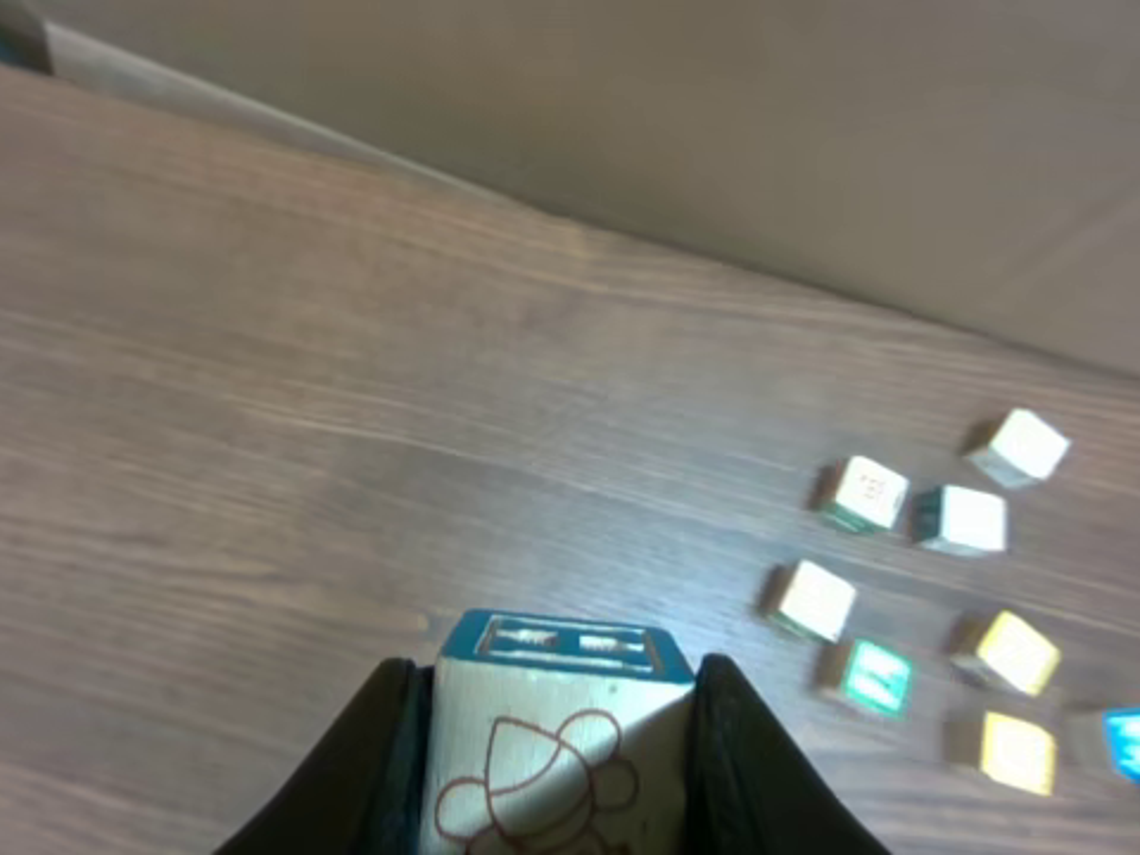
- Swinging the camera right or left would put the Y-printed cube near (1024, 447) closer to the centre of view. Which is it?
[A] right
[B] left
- A
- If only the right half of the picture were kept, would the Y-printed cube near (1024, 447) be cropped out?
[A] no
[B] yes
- A
